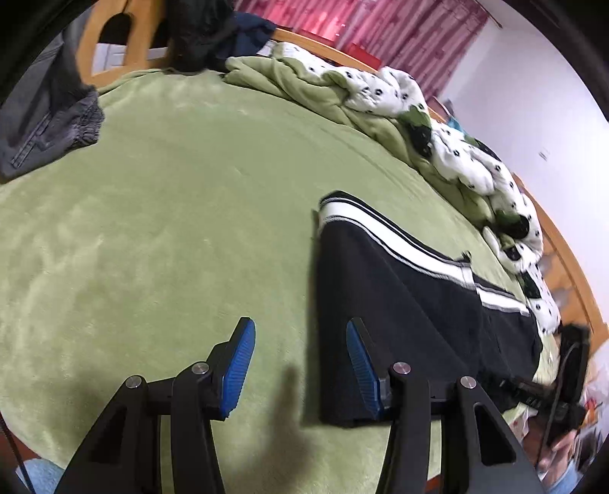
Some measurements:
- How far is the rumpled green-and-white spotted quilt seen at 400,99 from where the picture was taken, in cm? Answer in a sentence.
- Looking through the camera, the rumpled green-and-white spotted quilt seen at 400,99 is about 60.9 cm away.
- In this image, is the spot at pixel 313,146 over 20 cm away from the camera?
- Yes.
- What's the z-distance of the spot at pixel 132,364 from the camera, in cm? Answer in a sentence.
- The distance from the camera to the spot at pixel 132,364 is 11.0 cm.
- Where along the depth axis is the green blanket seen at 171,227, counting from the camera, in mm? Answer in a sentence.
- The estimated depth of the green blanket seen at 171,227 from the camera is 185 mm.
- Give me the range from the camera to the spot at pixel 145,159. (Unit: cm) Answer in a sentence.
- From the viewpoint of this photo, the spot at pixel 145,159 is 22.3 cm away.
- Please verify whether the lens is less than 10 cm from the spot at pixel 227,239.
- No.
